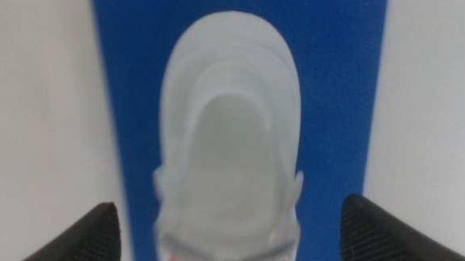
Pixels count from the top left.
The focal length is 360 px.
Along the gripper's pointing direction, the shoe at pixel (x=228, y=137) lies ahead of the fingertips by 2.1 inches.
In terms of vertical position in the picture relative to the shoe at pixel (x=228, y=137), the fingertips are further down.
